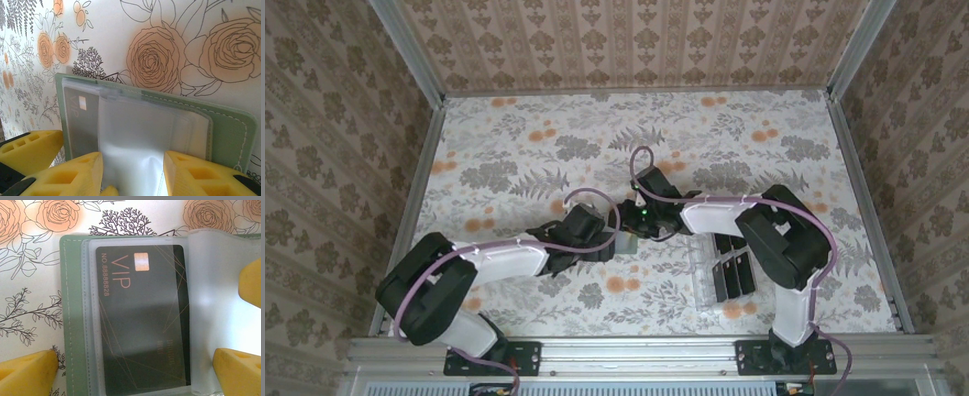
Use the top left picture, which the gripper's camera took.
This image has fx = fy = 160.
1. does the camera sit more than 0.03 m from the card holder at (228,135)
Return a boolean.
True
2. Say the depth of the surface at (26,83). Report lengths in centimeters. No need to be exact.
It's roughly 24 cm from the lens.
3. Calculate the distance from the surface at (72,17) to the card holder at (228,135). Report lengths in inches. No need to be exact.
Roughly 6 in in a straight line.
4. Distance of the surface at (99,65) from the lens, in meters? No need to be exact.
It's roughly 0.12 m from the lens.
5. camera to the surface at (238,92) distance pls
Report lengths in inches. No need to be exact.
Somewhere near 3 in.
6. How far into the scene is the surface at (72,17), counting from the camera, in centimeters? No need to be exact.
Roughly 14 cm.
